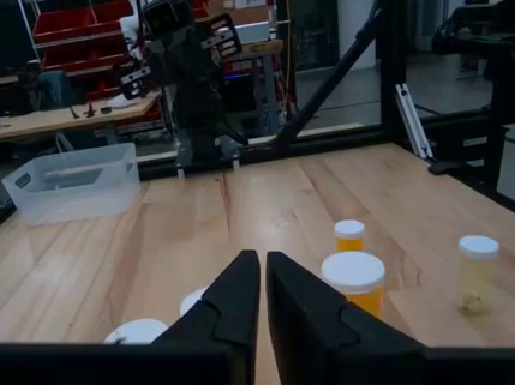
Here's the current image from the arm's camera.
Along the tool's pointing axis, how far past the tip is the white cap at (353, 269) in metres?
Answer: 0.160
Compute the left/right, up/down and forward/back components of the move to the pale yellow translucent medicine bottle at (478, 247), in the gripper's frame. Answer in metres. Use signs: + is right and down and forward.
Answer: +0.181, +0.078, +0.175
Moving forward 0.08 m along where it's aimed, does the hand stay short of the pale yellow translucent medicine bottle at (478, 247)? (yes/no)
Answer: Yes.
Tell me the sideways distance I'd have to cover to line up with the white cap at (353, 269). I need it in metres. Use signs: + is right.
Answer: +0.080
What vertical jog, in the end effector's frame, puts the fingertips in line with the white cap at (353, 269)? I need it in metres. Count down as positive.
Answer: +0.088
